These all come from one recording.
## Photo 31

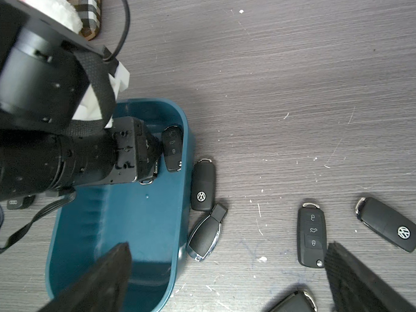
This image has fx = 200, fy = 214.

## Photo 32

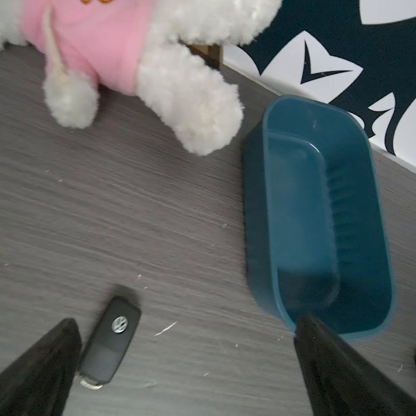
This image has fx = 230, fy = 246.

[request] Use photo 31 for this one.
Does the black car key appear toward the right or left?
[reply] right
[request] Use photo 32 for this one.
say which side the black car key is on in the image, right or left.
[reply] left
